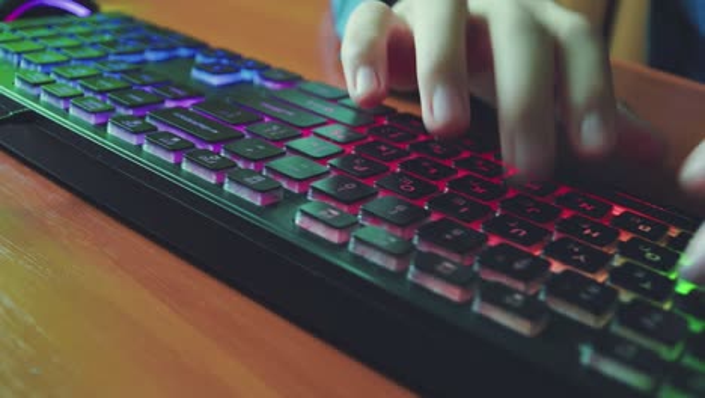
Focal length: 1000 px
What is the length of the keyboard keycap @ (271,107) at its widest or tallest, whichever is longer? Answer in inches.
1.4
